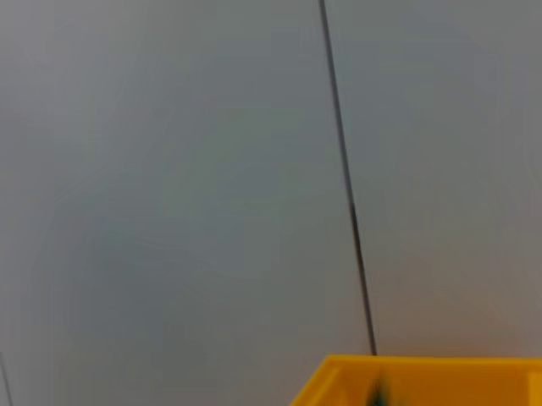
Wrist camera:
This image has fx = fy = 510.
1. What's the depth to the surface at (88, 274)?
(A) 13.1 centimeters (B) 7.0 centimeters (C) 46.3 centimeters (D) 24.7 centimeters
(C)
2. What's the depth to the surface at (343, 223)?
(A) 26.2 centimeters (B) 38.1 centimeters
(B)
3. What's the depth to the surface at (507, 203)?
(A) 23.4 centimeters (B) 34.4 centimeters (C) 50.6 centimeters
(B)
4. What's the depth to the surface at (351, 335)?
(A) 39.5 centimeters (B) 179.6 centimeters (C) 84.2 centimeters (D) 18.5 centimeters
(A)
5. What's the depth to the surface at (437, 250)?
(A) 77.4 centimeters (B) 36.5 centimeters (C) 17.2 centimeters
(B)
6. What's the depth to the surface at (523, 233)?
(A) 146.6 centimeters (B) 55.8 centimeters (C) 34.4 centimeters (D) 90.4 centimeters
(C)
